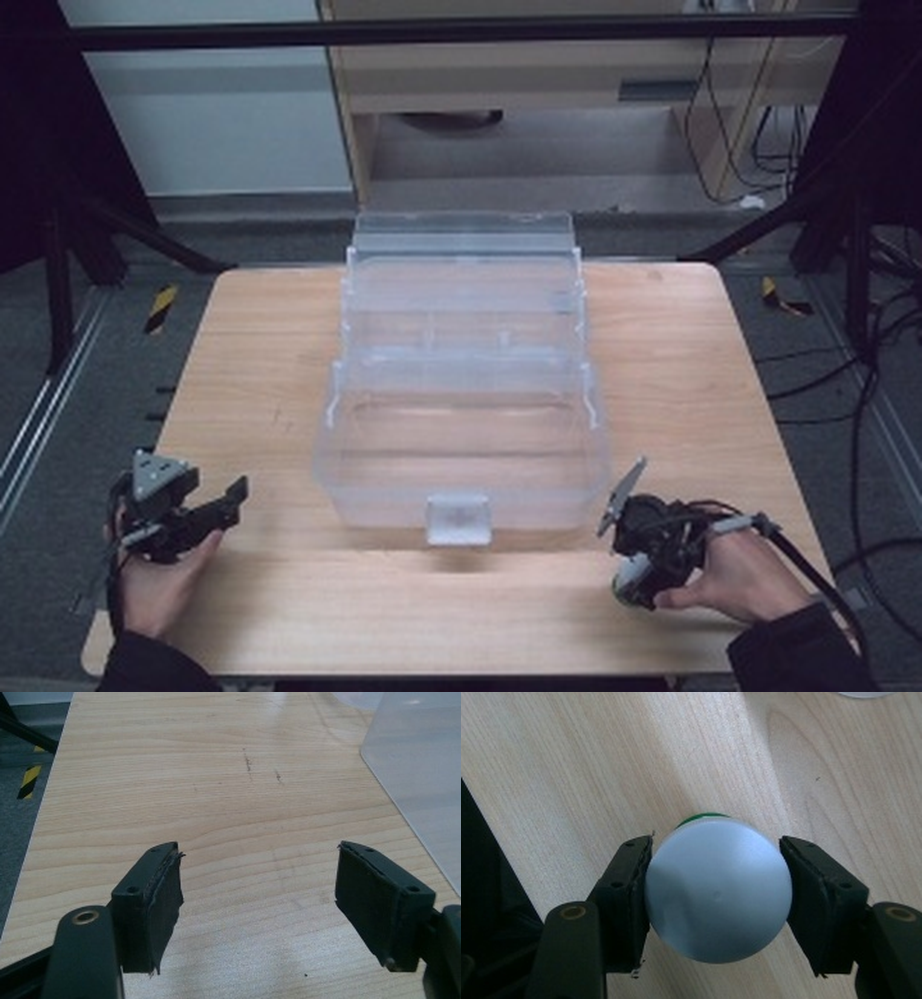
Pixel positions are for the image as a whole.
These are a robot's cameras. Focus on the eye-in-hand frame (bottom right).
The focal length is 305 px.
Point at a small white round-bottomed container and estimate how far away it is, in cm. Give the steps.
Location: (717, 889)
Endpoints: (672, 948), (763, 834)
Span in the image = √((763 - 672)² + (948 - 834)²) = 146 px
Physical span ≈ 3.9 cm
Distance = focal length × physical span / span in the image = 305 × 3.9 / 146 = 8.1 cm
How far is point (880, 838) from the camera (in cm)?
13.0
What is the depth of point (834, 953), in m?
0.07
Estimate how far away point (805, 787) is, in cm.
12.9
